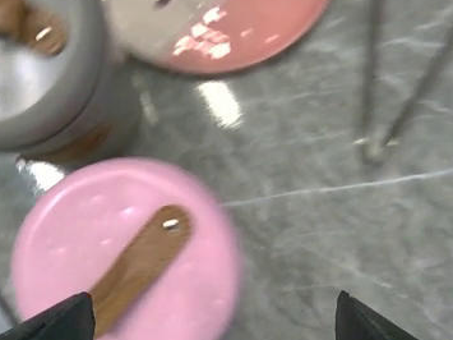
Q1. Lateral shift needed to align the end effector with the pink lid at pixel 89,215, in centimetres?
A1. Left by 5.8 cm.

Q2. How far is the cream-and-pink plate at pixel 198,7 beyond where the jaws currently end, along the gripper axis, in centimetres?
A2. 29.5 cm.

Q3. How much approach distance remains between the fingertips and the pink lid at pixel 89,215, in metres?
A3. 0.074 m.

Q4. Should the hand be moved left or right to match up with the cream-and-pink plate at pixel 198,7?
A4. Left.

